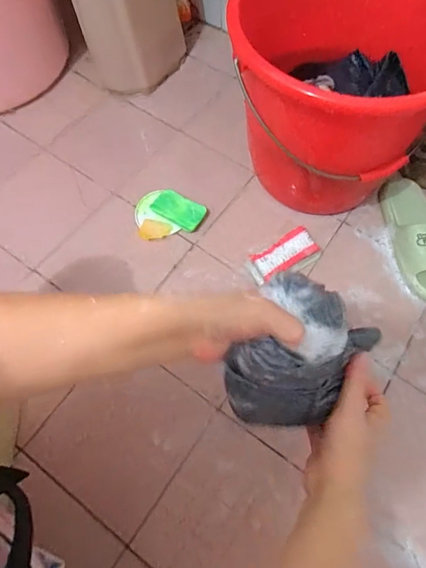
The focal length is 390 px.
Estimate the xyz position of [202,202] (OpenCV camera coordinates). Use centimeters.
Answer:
(-1.7, -16.1, 75.8)

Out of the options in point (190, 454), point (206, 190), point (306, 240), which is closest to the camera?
point (190, 454)

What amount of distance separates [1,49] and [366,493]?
3.166 feet

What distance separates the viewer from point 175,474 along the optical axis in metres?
0.607

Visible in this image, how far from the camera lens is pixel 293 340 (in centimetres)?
31.3

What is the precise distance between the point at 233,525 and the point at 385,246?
50.4 cm

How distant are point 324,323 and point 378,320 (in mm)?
371

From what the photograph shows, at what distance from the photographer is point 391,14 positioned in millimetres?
587

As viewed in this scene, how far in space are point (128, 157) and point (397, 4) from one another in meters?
0.566

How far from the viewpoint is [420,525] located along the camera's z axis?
0.549 m

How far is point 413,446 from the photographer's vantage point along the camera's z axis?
0.580m

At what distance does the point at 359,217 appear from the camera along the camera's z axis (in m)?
0.735

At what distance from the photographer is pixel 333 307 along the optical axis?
1.113 feet

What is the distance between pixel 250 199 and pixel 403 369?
1.331 ft

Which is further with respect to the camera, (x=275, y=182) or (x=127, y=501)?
(x=275, y=182)

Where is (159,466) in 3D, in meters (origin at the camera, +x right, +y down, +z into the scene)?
(-0.072, 0.259, 0.615)

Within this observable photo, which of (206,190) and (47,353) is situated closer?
(47,353)

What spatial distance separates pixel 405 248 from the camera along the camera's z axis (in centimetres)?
65.3

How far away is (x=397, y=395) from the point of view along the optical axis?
61.0cm

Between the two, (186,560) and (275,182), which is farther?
(275,182)

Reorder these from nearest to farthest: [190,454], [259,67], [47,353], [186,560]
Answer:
[47,353] < [259,67] < [186,560] < [190,454]

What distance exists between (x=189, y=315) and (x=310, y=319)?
0.099 metres

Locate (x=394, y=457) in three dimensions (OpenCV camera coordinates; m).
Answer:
(0.265, 0.249, 0.578)
